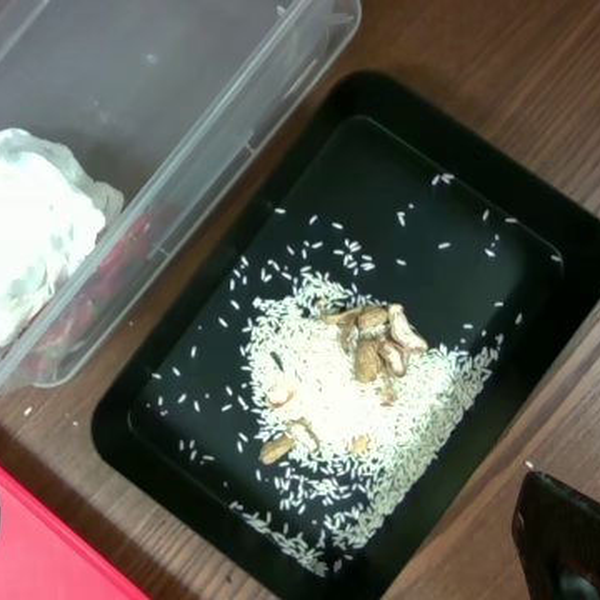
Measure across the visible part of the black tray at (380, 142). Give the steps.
Physical size ~ 27.3 cm
Edges: (208, 540), (499, 152)
Size in pixels = sqrt((499 - 208)**2 + (540 - 152)**2) = 485 px
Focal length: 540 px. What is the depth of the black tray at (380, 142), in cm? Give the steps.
Depth = focal length * physical size / size in pixels = 540 * 27.3 / 485 = 30.4 cm
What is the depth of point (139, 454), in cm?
33.0
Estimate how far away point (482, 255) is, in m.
0.329
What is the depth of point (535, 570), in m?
0.088
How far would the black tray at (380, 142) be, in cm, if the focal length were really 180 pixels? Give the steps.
Depth = focal length * physical size / size in pixels = 180 * 27.3 / 485 = 10.1 cm
